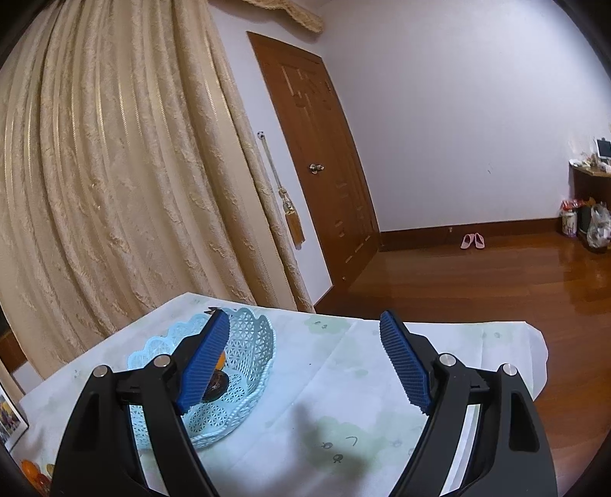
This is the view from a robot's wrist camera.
From the lens, point (x=214, y=186) is about 89.8 cm away.
Point (x=209, y=251) sits deeper in the scene than the basket at pixel (x=247, y=368), by 62.9 cm.
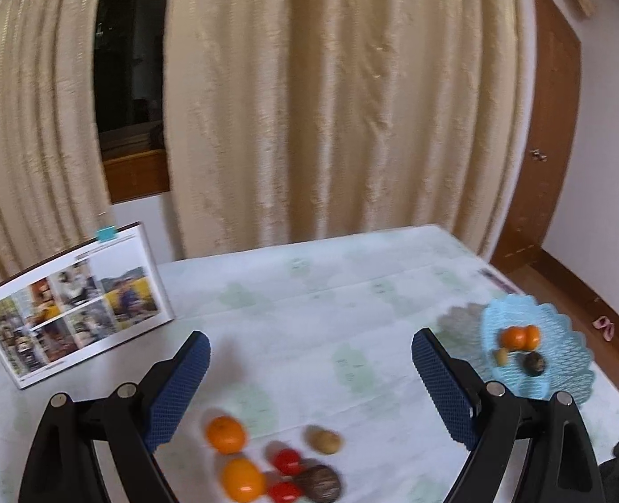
From the lens, point (x=265, y=243) is about 66.1 cm away.
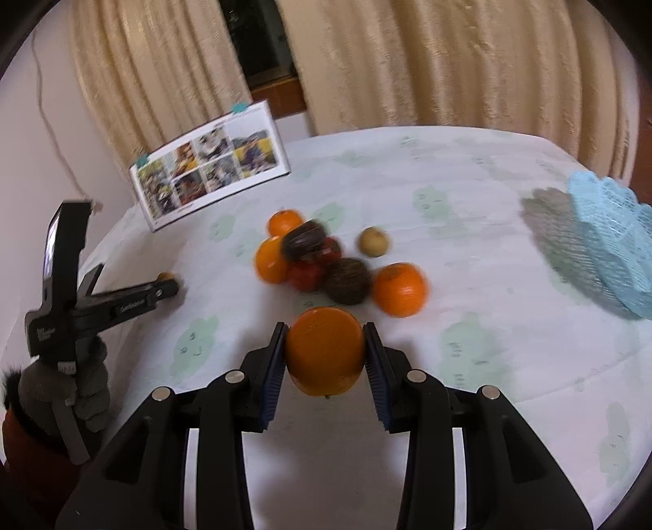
From the lens, the small tan fruit at pixel (x=373, y=241) is about 21.1 cm away.
